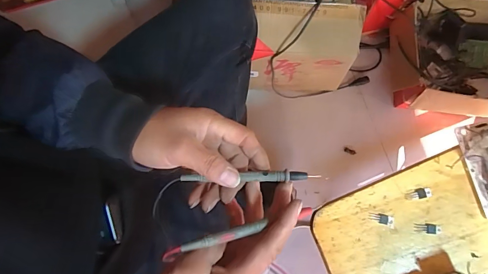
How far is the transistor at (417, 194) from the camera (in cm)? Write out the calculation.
Endpoints: (405, 195), (432, 194)
Real size ≈ 3.1 cm
Size in pixels = √((432 − 405)² + (195 − 194)²) = 27 px
Focal length ≈ 350 px
Distance = focal length × real size ÷ size in pixels = 350 × 3.1 ÷ 27 = 40.2 cm
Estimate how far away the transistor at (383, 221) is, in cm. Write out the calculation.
Endpoints: (370, 214), (394, 223)
Real size ≈ 2.9 cm
Size in pixels = √((394 − 370)² + (223 − 214)²) = 26 px
Distance = focal length × real size ÷ size in pixels = 350 × 2.9 ÷ 26 = 39.0 cm
